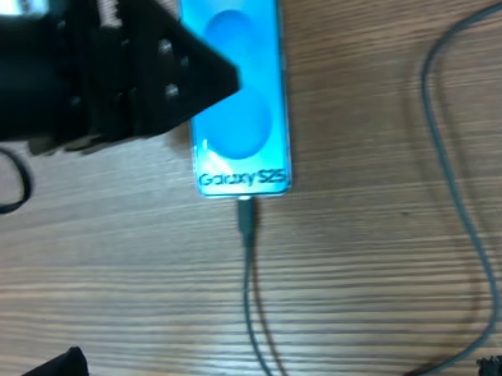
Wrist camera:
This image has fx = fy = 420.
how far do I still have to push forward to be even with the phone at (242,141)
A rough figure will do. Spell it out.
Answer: One hundred ninety-three millimetres
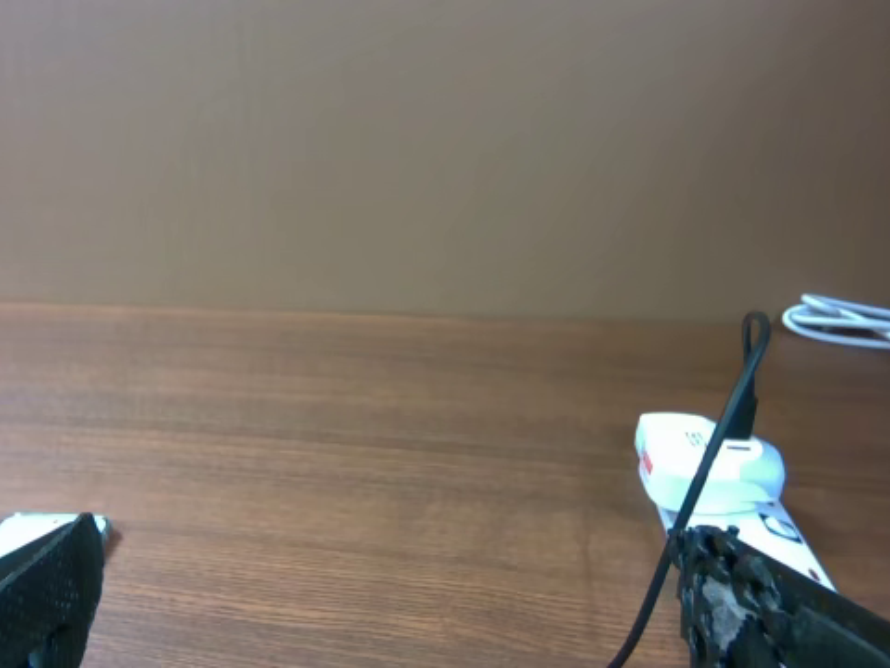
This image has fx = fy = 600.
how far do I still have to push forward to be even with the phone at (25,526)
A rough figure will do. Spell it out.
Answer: Two hundred one millimetres
